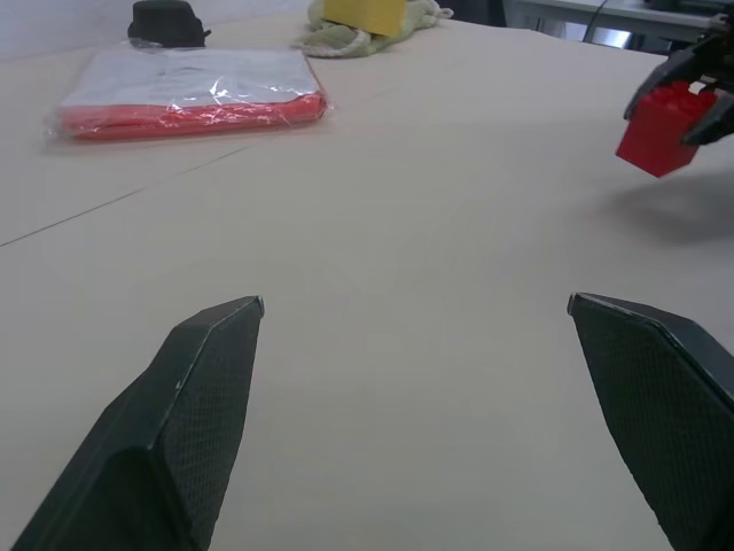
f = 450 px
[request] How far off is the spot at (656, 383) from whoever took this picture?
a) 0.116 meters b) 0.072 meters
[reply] b
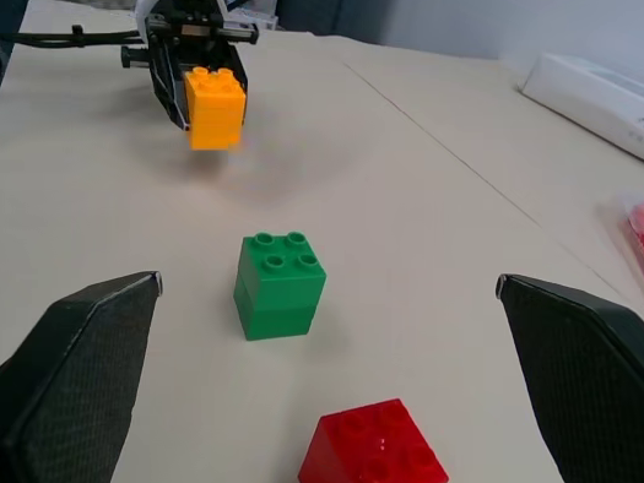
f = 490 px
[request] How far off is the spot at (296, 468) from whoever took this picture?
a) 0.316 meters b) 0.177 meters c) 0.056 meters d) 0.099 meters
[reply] b
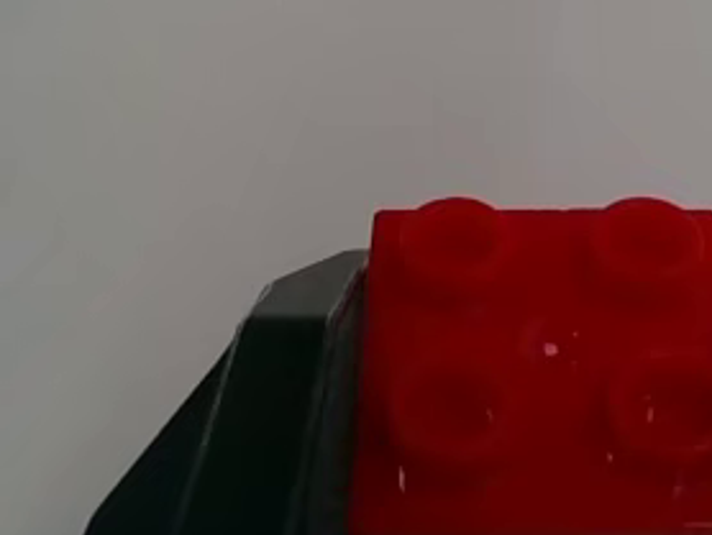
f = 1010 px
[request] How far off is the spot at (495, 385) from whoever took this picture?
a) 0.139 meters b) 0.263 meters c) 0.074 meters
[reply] c
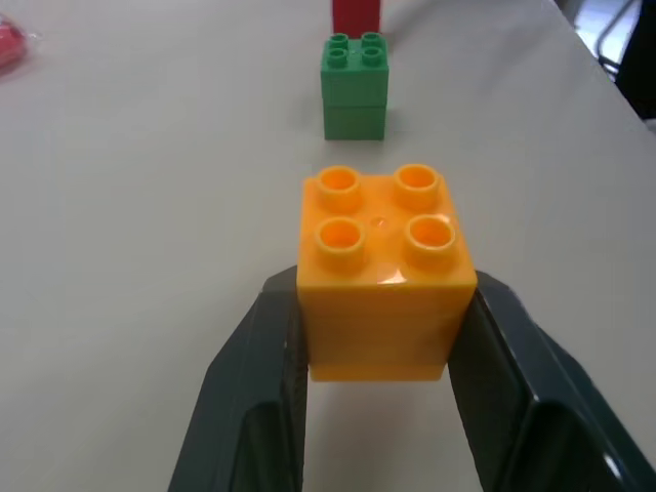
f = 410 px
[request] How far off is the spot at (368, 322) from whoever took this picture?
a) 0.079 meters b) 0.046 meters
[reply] a
